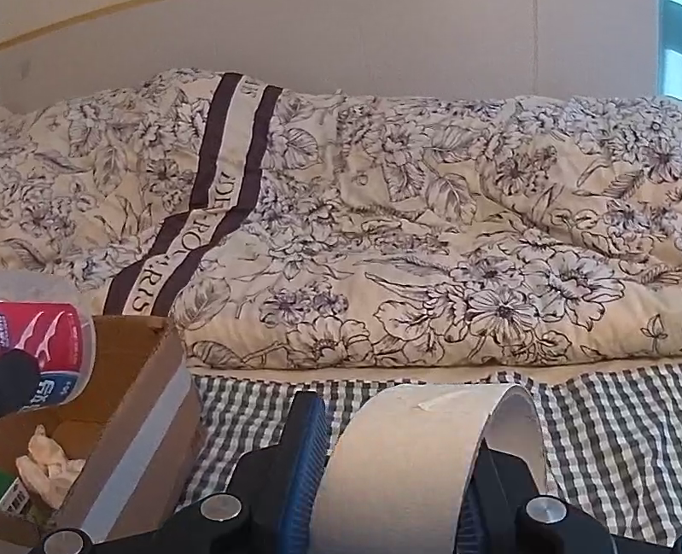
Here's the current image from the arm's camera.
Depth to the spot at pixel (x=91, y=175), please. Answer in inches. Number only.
37.9
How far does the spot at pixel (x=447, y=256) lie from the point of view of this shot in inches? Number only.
28.9
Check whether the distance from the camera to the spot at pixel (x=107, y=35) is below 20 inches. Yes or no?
no
